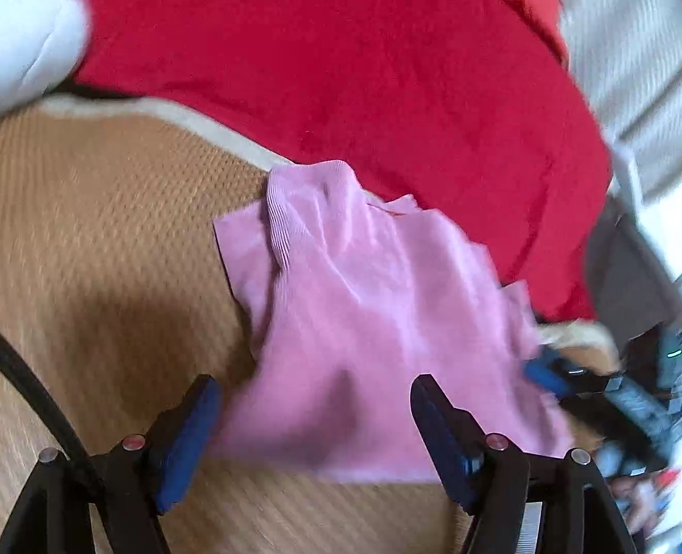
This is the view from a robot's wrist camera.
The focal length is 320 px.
Tell me the distance from the viewpoint to the red cloth at <340, 55>. Reply in plain English. -> The camera sees the red cloth at <340, 55> at a depth of 40.0 centimeters.
the depth at the spot at <255, 249>? Reply in plain English. -> In camera coordinates, the spot at <255, 249> has a depth of 23.1 centimeters.
Under 9 centimeters from the camera, the woven tan mat at <56, 261>? Return a boolean. -> false
Distance of the spot at <210, 199> from the lens? Reply in plain English. -> From where the picture was taken, the spot at <210, 199> is about 25.2 centimeters away.
How far from the camera would you say the spot at <448, 282> is? Reply in plain English. -> From the viewpoint of this photo, the spot at <448, 282> is 28.5 centimeters away.
So is the spot at <103, 200> further from the camera than 40 centimeters, would you say? Return a boolean. -> false
